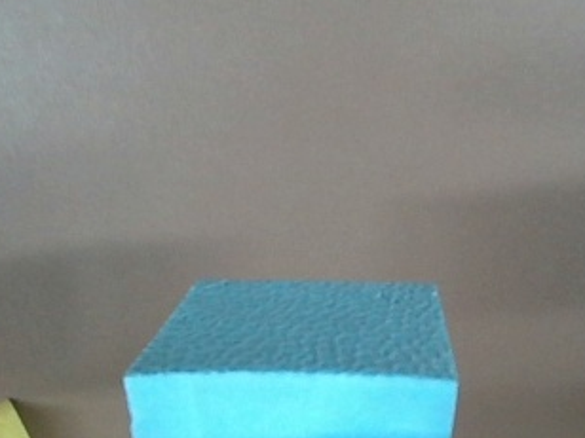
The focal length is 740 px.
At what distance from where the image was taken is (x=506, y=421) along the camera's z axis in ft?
1.24

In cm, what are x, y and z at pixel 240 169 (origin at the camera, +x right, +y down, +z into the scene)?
(-2.5, -2.4, 35.9)

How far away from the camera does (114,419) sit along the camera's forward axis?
0.39 m

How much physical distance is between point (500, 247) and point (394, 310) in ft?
0.70

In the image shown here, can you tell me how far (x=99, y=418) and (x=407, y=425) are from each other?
0.30 meters

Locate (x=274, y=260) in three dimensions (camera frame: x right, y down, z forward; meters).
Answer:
(-0.008, 0.021, 0.367)

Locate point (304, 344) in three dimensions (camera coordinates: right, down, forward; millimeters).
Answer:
(3, 24, 140)

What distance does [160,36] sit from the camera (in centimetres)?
34.7

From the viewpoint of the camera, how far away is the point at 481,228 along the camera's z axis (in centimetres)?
35.6

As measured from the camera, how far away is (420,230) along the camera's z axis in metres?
0.36

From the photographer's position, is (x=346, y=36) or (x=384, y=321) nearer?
(x=384, y=321)

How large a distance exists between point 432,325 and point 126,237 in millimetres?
247

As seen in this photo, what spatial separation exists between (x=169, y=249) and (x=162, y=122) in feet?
0.21

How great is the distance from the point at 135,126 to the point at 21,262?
92 millimetres

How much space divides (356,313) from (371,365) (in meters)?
0.03

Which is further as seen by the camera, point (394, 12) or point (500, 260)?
point (500, 260)

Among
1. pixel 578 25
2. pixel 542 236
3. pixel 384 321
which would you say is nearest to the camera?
pixel 384 321

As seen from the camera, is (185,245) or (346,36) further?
(185,245)

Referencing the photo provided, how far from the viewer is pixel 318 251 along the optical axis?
0.36 m

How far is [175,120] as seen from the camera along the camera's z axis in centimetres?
35.6

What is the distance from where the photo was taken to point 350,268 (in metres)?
0.36

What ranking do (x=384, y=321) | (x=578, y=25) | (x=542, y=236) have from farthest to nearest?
1. (x=542, y=236)
2. (x=578, y=25)
3. (x=384, y=321)

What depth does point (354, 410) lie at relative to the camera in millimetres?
127
